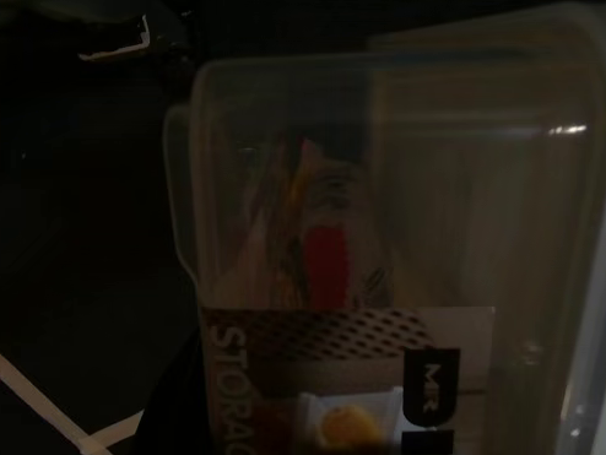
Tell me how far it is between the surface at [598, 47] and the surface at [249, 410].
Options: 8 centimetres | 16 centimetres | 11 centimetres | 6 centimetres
8 centimetres
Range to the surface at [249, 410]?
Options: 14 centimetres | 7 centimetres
7 centimetres
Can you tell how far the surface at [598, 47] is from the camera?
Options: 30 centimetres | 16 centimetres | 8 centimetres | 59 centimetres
8 centimetres
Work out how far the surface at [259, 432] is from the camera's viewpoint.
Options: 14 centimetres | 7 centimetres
7 centimetres
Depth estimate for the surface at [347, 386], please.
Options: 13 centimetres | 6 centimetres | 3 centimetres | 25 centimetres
6 centimetres
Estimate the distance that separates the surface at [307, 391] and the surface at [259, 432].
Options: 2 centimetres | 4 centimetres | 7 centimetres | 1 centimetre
1 centimetre
